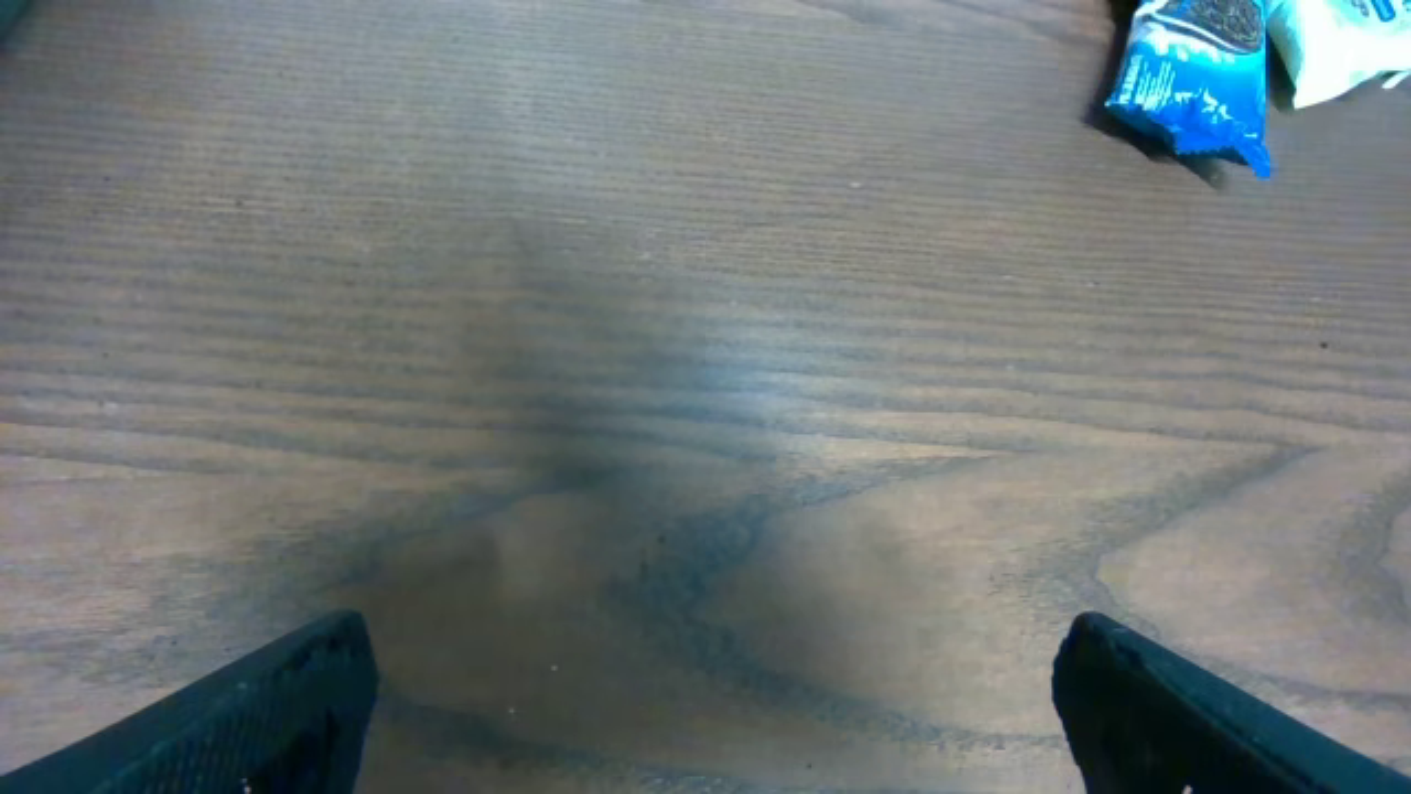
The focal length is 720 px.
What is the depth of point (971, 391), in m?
0.215
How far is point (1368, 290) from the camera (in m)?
0.262
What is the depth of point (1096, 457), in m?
0.213
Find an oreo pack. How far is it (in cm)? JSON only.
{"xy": [1193, 80], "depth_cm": 26.6}
